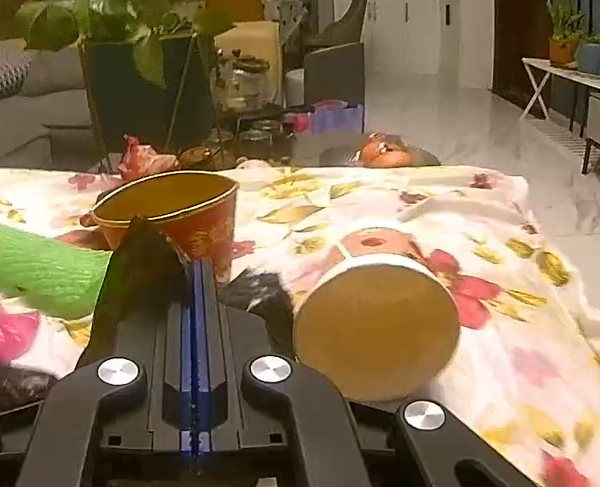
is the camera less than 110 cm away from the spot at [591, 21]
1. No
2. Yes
1.
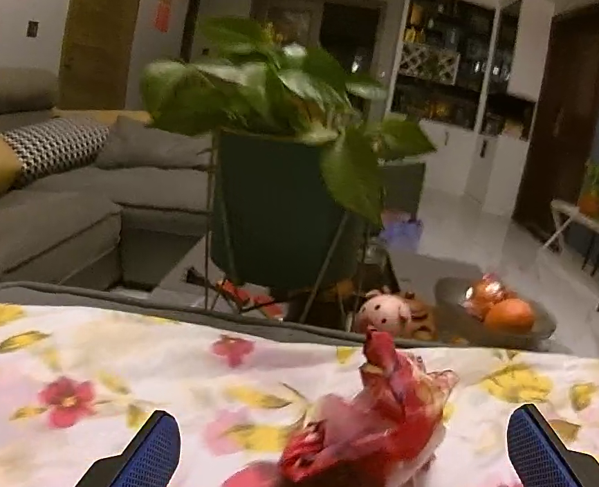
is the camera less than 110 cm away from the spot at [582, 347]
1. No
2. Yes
1.
